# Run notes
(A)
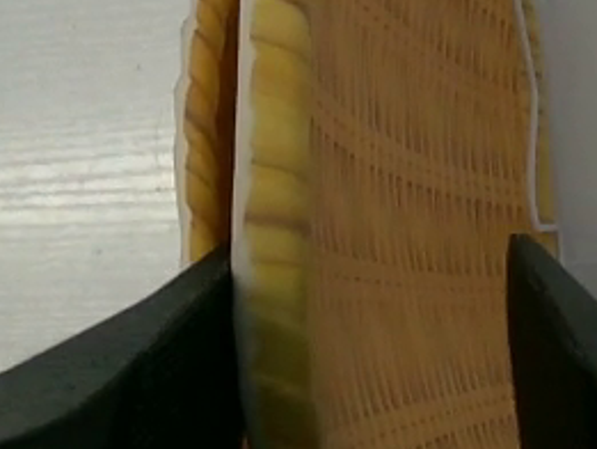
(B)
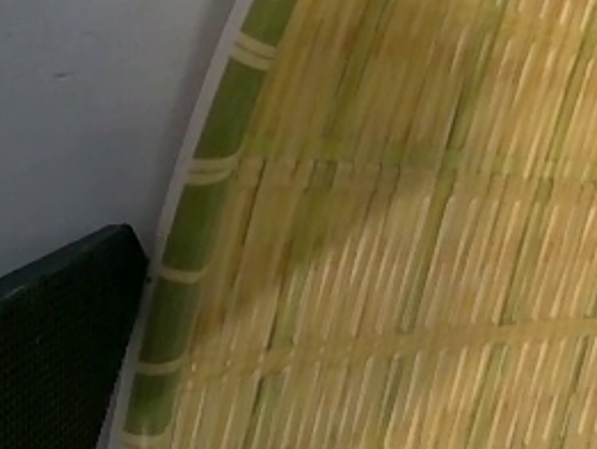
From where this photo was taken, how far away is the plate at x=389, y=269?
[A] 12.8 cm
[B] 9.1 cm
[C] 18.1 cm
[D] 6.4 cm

C

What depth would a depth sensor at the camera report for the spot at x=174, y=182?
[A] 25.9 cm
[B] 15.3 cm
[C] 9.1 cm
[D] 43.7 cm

B

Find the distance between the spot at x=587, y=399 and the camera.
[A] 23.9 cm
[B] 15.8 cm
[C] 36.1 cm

A

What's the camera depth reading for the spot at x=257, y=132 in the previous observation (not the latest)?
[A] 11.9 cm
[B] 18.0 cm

A

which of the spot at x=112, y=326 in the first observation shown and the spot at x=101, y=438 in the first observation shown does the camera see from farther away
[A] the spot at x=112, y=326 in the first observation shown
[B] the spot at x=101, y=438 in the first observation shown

A

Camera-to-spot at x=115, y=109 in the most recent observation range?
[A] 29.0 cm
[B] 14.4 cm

B

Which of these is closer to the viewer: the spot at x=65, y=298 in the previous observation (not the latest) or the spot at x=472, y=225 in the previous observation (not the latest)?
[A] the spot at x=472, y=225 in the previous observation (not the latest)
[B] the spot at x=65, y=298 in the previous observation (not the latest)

A

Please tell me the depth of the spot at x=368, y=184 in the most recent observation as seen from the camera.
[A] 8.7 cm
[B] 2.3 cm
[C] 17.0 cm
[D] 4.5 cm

C

